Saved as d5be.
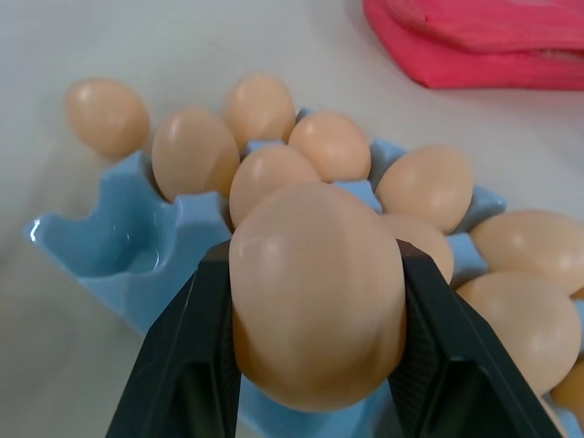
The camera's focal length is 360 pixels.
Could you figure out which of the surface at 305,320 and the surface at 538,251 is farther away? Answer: surface at 538,251
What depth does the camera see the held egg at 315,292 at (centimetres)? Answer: 6
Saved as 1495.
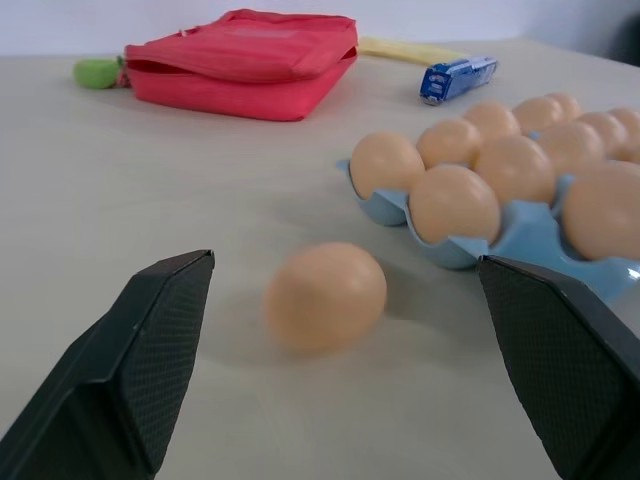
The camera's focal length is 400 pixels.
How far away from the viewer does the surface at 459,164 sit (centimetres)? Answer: 21
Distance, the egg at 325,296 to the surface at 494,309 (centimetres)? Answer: 6
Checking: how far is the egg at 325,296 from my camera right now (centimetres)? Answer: 14
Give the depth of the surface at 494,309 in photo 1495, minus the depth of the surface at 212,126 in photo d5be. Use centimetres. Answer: -8
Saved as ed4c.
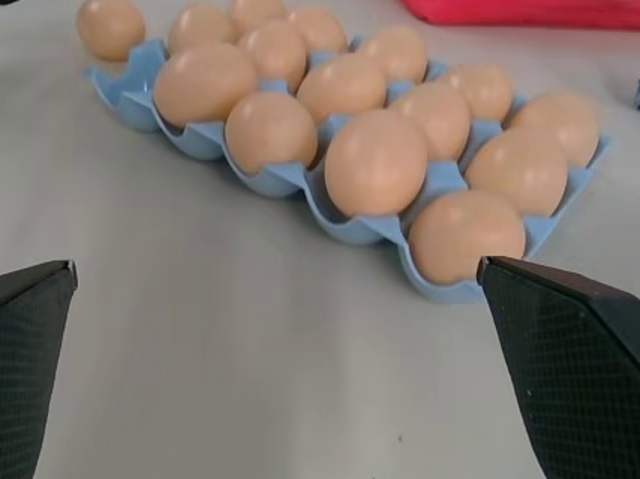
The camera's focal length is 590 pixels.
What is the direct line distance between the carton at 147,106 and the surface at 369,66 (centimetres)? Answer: 12
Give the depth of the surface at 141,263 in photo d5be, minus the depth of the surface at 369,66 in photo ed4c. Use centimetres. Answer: -13
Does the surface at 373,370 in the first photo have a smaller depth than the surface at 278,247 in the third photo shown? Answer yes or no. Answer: Yes
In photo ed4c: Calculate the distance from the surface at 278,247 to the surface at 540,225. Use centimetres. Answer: 11
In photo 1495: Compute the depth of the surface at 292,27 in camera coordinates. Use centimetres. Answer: 46
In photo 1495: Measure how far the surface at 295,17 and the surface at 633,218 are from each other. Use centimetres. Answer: 48
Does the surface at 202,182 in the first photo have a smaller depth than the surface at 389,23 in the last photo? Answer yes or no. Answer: Yes
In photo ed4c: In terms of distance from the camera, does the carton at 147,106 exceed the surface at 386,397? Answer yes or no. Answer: Yes
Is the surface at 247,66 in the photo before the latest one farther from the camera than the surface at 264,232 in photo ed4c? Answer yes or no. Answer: Yes
